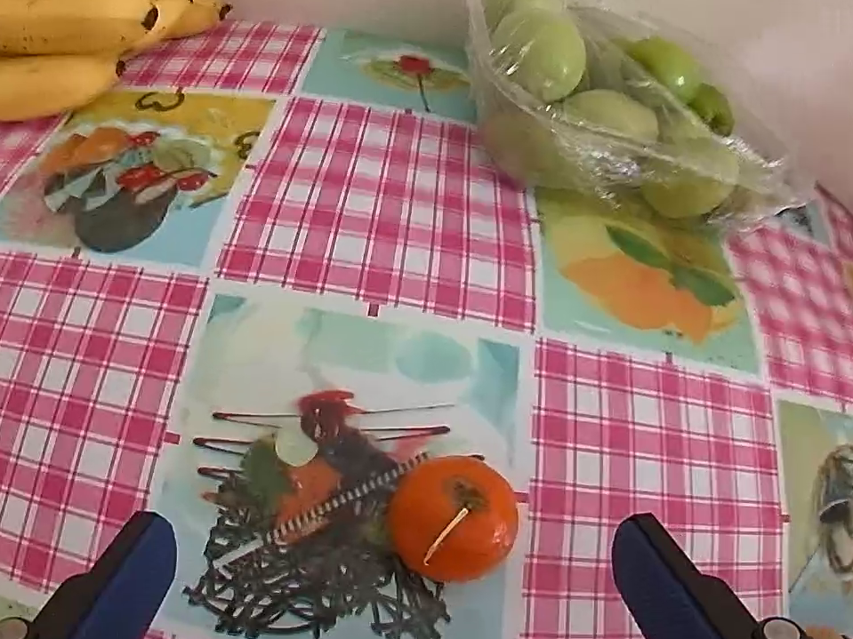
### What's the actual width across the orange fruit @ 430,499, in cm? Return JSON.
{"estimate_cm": 3.7}

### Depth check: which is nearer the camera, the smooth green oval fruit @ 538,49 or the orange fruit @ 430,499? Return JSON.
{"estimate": "orange fruit"}

